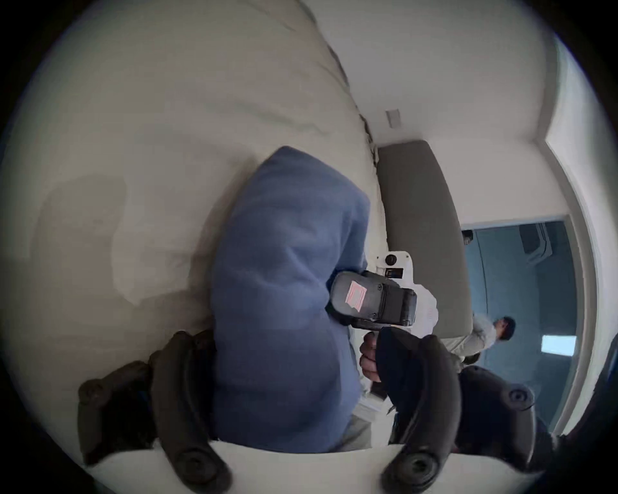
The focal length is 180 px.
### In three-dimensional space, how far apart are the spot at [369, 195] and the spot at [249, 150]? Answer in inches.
23.9in

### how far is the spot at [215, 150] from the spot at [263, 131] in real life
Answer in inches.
2.3in

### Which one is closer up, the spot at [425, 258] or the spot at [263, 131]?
the spot at [263, 131]

